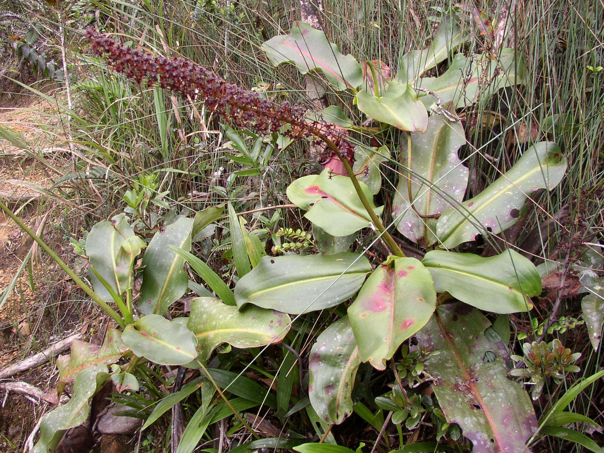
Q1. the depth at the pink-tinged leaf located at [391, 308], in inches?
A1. It's about 21.7 inches away.

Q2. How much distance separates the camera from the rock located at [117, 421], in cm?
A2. Depth: 75.6 centimeters.

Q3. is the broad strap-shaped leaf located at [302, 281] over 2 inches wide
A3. Yes.

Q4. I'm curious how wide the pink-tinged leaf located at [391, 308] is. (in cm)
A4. The pink-tinged leaf located at [391, 308]: about 8.1 centimeters.

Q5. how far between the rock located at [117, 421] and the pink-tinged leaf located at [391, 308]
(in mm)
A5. Around 493 millimeters.

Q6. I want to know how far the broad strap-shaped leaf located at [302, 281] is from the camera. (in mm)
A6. The depth is 646 millimeters.

